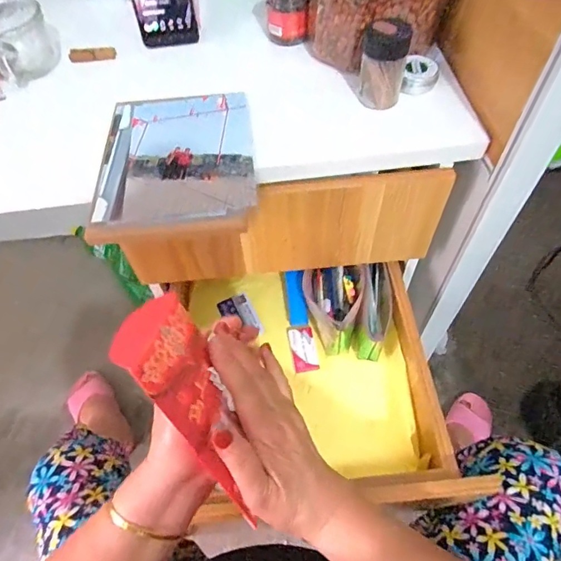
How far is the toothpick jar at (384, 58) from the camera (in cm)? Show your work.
Edges: (392, 18), (371, 109)
Physical size ≈ 10.7 cm
Size in the image = sqrt((392 - 371)^2 + (109 - 18)^2) = 93 px
Focal length ≈ 440 px
Depth = focal length * physical size / size in the image = 440 * 10.7 / 93 = 50.6 cm
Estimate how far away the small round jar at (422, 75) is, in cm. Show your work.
Edges: (419, 55), (419, 95)
Physical size ≈ 4.8 cm
Size in the image = 95 - 55 = 40 px
Depth = focal length * physical size / size in the image = 440 * 4.8 / 40 = 52.8 cm
